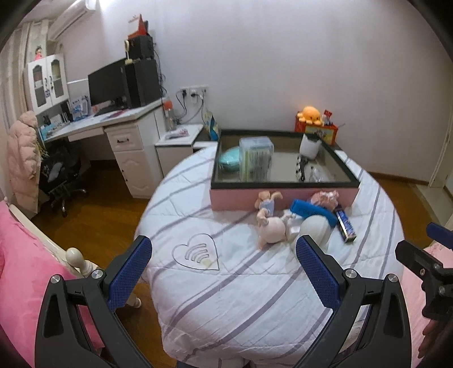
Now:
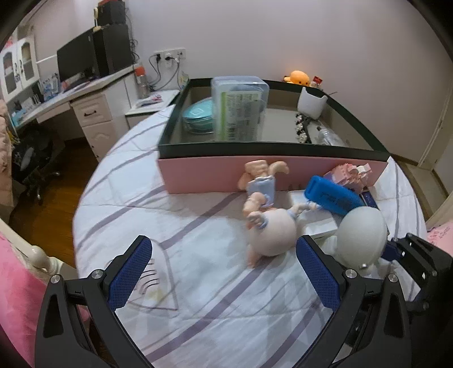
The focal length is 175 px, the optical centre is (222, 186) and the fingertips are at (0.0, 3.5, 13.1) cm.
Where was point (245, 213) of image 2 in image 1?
[257, 218]
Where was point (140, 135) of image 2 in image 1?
[187, 171]
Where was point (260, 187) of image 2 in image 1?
[266, 205]
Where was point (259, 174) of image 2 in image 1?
[265, 198]
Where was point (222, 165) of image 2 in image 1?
[246, 194]
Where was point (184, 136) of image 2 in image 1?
[219, 174]
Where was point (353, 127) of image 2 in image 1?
[338, 165]
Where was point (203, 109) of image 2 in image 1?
[232, 157]
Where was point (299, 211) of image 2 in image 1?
[287, 218]
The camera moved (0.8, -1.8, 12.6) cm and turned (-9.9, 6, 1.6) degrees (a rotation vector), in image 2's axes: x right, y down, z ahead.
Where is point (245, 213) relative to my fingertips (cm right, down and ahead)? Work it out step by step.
Match in image 1: (257, 218)
Lens distortion: small
Without the rotation = (257, 218) rotated by (9.9, -6, -1.6) degrees = (238, 186)
Disparity in y = 186 − 213 = -27 px
Pixels from centre = 186 − 186 = 0 px
Depth = (focal length × move down − pixels from centre × move ahead) / disparity = (175 × (-1.8) − 0 × 12.6) / (-27) = (-315 − 0) / (-27) = -315 / (-27) = 11.7 cm
Right of the camera = (x − centre x) × depth / focal length = (245 − 222) × 11.7 / 175 = 1.5 cm
Down from the camera = (y − centre y) × depth / focal length = (213 − 186) × 11.7 / 175 = 1.8 cm
From the fingertips = (right, down, depth) − fingertips = (1.5, 1.8, 11.7) − (0.0, 3.5, 13.1) = (1.5, -1.7, -1.4) cm
Between the fingers? no
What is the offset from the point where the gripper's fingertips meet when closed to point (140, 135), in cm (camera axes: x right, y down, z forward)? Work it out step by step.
Match in image 1: (187, 171)
Lens distortion: too large to triangulate
Estimated depth ≈ 25.3 cm
Right of the camera ≈ -13.2 cm
Down from the camera ≈ -8.2 cm
From the fingertips = (right, down, depth) − fingertips = (-13.2, -8.2, 25.3) − (0.0, 3.5, 13.1) = (-13.2, -11.7, 12.2) cm
Between the fingers? no
